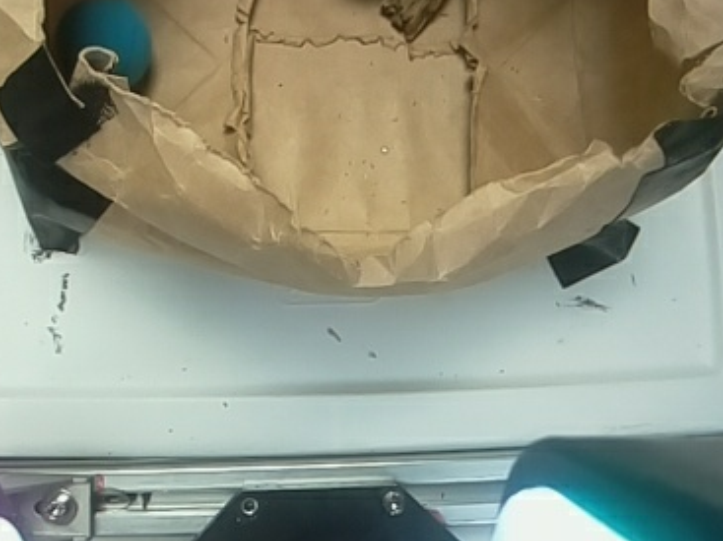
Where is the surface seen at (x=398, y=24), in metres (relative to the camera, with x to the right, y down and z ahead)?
(0.018, -0.113, 0.305)

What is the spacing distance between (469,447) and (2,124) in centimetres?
22.8

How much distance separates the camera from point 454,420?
0.294m

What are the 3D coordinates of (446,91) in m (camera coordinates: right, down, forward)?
(0.039, -0.082, 0.308)

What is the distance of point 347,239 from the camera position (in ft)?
0.959

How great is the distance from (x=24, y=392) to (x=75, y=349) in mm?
30

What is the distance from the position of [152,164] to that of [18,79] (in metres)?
0.046

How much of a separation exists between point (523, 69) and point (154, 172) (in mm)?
204

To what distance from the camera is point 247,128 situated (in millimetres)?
291

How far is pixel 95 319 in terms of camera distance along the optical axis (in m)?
0.275

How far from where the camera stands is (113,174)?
170 mm

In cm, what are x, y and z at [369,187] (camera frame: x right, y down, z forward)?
(0.4, -3.7, 29.9)

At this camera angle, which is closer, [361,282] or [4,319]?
[361,282]

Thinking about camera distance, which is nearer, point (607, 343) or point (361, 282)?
point (361, 282)

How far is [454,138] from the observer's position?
1.006ft

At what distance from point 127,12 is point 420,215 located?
6.17 inches

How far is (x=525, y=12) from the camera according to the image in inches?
12.36

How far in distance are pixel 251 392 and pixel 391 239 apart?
0.300 ft

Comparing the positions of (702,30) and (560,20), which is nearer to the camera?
(702,30)

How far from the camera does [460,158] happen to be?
12.06 inches

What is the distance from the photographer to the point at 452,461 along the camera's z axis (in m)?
0.293
